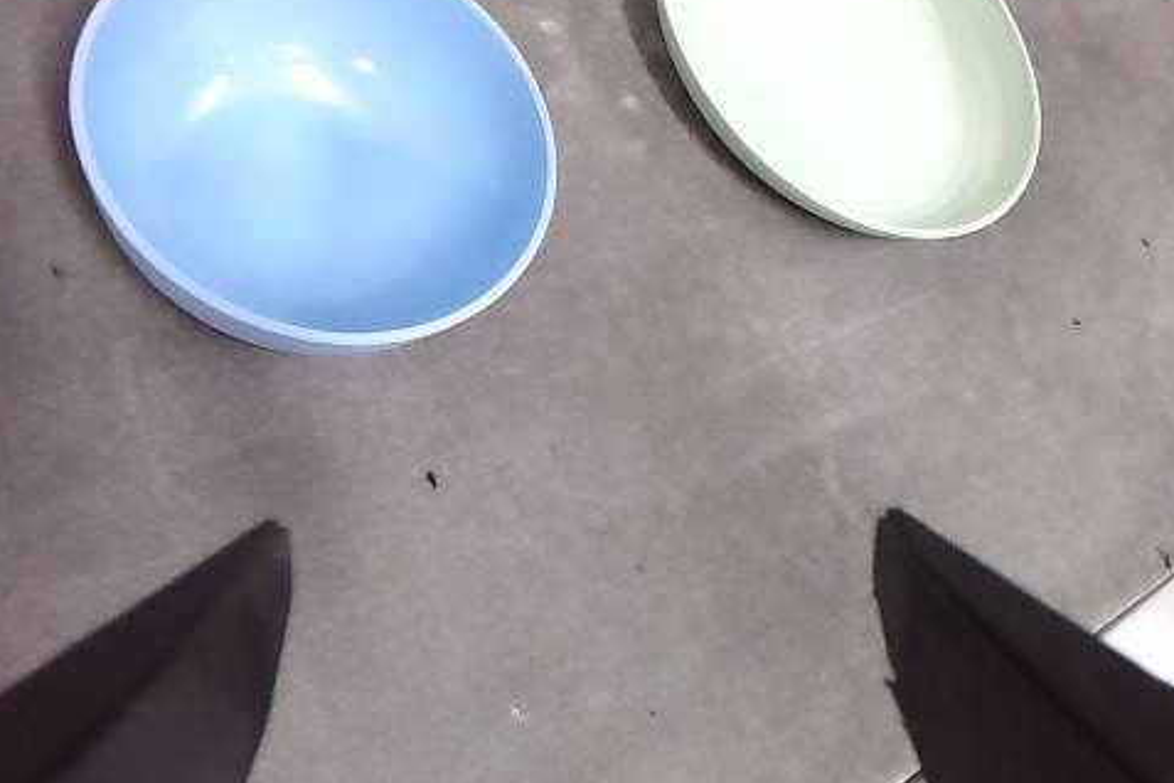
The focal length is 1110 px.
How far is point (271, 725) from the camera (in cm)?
29.8
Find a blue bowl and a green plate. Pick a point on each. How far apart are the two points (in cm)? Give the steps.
Blue bowl: pixel (313, 131), depth ≈ 36.3 cm
Green plate: pixel (845, 43), depth ≈ 51.0 cm
Gap across the image ≈ 21.5 cm
Depth gap = 51.0 - 36.3 = 14.7 cm
Total distance = √(gap across the image² + depth gap²) = √(21.5² + 14.7²) = 26.0 cm
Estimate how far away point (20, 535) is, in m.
0.29
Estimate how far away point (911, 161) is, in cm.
49.6
